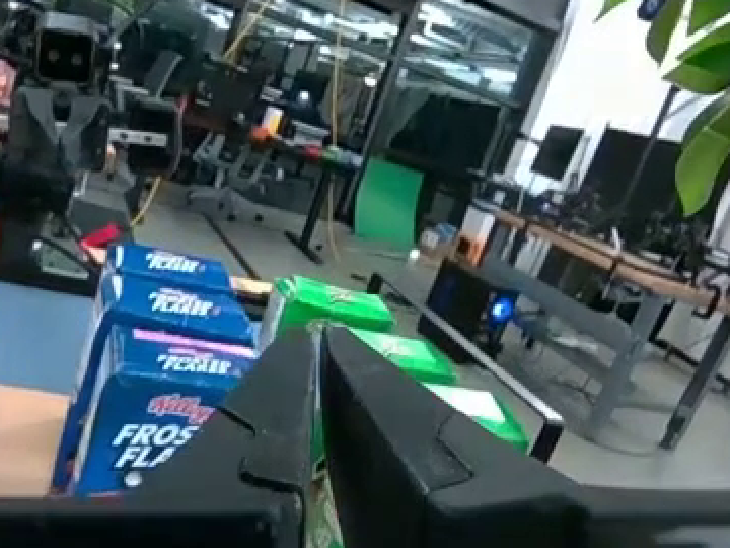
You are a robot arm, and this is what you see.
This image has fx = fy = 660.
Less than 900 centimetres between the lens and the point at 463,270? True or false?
true

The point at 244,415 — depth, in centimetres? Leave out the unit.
7

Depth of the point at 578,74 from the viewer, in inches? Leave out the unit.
206

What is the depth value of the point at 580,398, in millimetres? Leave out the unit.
3803

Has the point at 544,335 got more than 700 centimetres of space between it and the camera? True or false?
false

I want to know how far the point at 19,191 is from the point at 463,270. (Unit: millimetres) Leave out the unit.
3450

